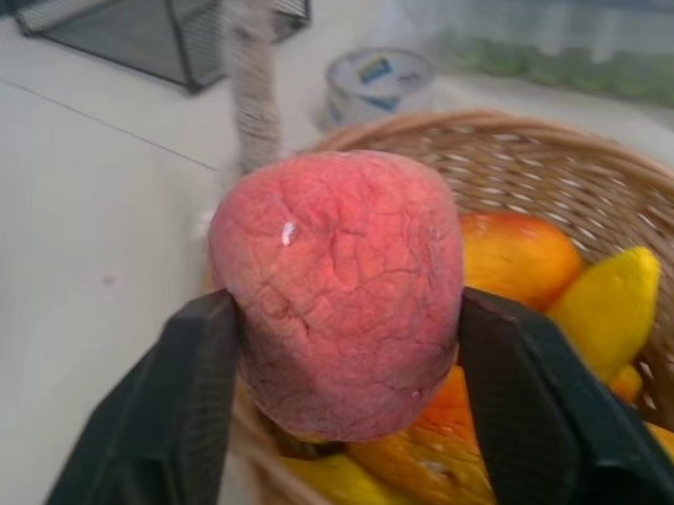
Is point (670, 386) more distant from the camera than 4 in? (Y/N)

Y

Is point (421, 463) more distant from the camera than 14 in? (Y/N)

N

Is point (128, 137) more distant from the camera than 12 in? (Y/N)

Y

Is point (346, 452) more distant from the camera than 4 in? (Y/N)

Y

